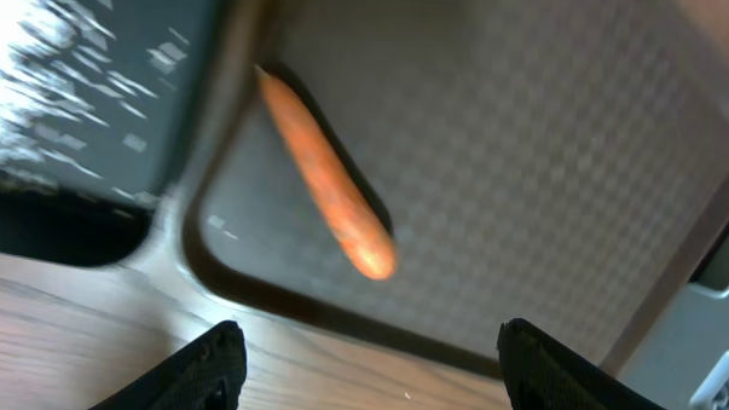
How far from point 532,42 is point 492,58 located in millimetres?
31

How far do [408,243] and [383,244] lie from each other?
0.04 metres

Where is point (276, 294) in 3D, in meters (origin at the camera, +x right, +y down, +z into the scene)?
(-0.056, 0.056, 0.249)

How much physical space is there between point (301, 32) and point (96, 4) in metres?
0.09

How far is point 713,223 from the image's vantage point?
359mm

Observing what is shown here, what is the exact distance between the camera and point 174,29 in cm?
18.9

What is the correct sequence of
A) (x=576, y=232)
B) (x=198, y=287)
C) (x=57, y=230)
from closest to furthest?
(x=57, y=230)
(x=198, y=287)
(x=576, y=232)

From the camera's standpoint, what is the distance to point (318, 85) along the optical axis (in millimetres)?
217

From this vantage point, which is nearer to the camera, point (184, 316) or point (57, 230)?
point (57, 230)

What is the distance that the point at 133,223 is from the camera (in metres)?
0.21

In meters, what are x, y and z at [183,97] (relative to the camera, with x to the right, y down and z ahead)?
(-0.092, -0.055, 0.199)

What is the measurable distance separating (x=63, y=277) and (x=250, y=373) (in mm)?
125

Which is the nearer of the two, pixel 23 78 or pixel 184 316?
pixel 23 78

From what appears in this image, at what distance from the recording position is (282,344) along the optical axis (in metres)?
0.27

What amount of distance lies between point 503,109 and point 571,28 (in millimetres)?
70

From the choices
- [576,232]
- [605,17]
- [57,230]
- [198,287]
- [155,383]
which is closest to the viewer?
[155,383]

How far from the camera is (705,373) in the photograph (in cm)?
33.5

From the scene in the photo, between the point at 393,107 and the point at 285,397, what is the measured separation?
8.39 inches

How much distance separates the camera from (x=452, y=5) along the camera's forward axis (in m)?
0.23

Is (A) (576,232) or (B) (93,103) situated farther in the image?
(A) (576,232)

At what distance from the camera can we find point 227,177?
0.22m

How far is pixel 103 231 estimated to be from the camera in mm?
199

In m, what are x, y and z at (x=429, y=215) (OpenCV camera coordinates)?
(0.044, 0.007, 0.265)
